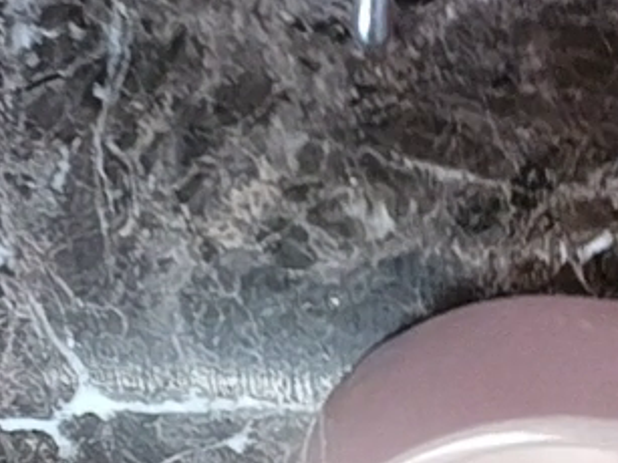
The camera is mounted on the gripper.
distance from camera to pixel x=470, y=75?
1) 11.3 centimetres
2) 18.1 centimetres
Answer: 2
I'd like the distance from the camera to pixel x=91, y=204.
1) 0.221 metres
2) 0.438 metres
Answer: 1
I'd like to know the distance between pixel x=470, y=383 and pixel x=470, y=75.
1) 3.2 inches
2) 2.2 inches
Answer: 1
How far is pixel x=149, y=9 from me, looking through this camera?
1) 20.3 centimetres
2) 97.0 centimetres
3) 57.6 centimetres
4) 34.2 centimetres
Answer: 1
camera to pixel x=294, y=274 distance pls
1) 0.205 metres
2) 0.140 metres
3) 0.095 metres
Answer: 1
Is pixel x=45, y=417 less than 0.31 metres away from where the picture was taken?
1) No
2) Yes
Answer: 2
